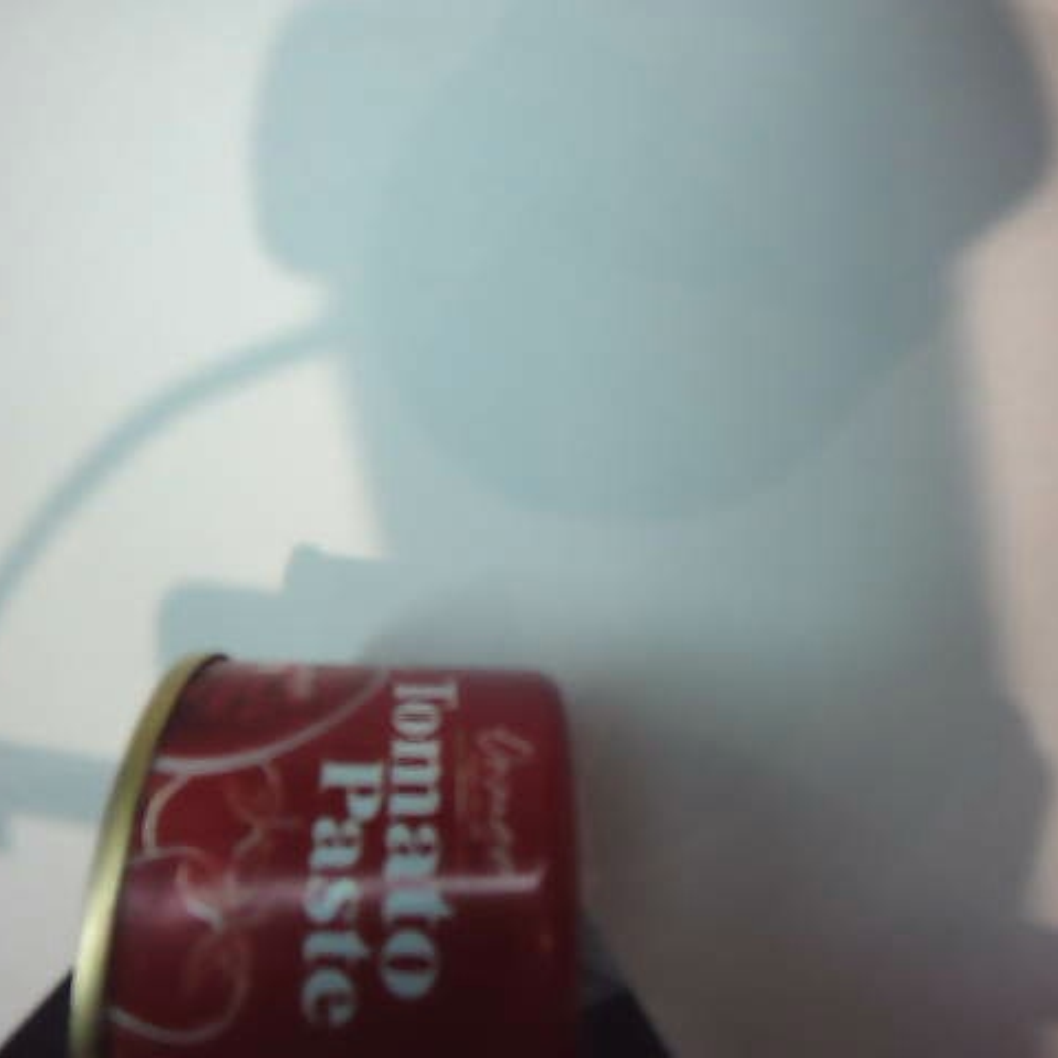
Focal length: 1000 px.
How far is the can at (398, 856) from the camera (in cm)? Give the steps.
Real span ≈ 3.7 cm
Endpoints: (95, 856), (574, 856)
Span in the image = 574 − 95 = 479 px
Distance = focal length × real span ÷ span in the image = 1000 × 3.7 ÷ 479 = 7.7 cm
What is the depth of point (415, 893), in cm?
7.4
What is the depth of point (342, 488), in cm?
12.5
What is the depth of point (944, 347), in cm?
10.2
